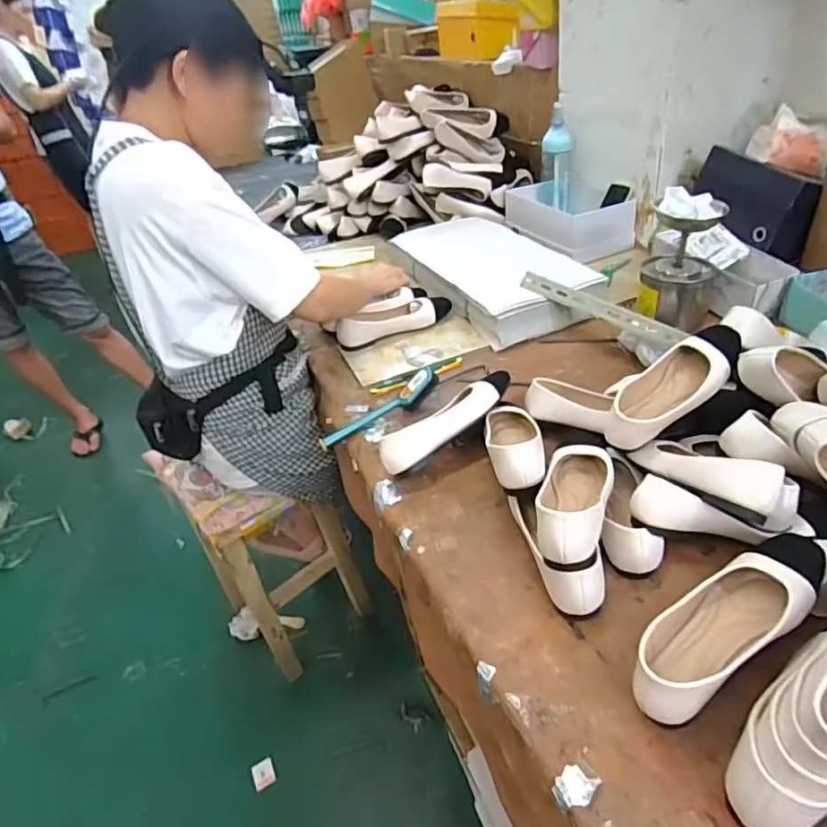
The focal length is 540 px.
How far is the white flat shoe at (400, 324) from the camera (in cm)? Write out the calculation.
Edges: (336, 338), (450, 304)
Real size across the line of sight ≈ 23.9 cm
Apparent size = √((450 − 336)² + (338 − 304)²) = 119 px
Depth = focal length × real size ÷ apparent size = 540 × 23.9 ÷ 119 = 108.5 cm
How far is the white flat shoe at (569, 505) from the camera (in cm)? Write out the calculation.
Edges: (585, 445), (557, 566)
Real size across the line of sight ≈ 14.5 cm
Apparent size = √((585 − 557)² + (566 − 445)²) = 124 px
Depth = focal length × real size ÷ apparent size = 540 × 14.5 ÷ 124 = 63.1 cm
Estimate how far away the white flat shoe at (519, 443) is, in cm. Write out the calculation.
Edges: (504, 405), (526, 489)
Real size across the line of sight ≈ 12.1 cm
Apparent size = √((526 − 504)² + (489 − 405)²) = 87 px
Depth = focal length × real size ÷ apparent size = 540 × 12.1 ÷ 87 = 75.1 cm
